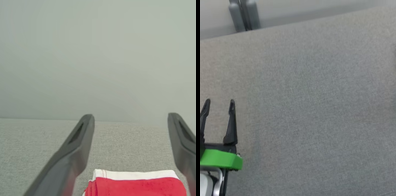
Operator: Is the surface at (135, 142) further back in the scene than the surface at (190, 142)?
Robot: Yes.
Operator: Is the surface at (157, 145) in front of the surface at (116, 99), as seen from the camera?
Robot: Yes.
Operator: With the surface at (80, 169) as zero, what's the depth of the surface at (173, 79) (cm)? Just the number.
Robot: 58.0
Operator: Give the depth of the surface at (56, 75) relative to the camera. Use cm. Just the number.
Robot: 63.9
Operator: In three-dimensional space, how far apart are the surface at (135, 142) and the surface at (173, 79) (cm)? Just the number.
Robot: 39.4
